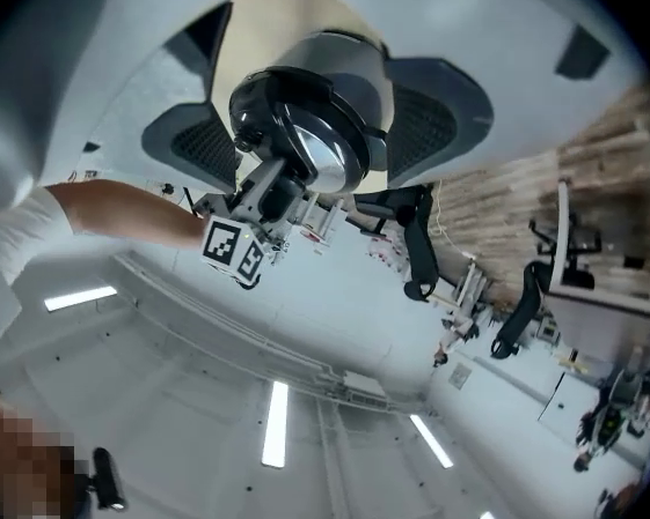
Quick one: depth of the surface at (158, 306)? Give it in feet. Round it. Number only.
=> 9
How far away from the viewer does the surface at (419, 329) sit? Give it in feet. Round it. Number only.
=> 12
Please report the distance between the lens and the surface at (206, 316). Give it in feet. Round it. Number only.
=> 8
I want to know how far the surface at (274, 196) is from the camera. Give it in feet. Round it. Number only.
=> 1
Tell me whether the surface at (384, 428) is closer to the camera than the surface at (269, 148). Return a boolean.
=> false
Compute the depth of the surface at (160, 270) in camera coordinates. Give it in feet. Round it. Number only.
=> 9
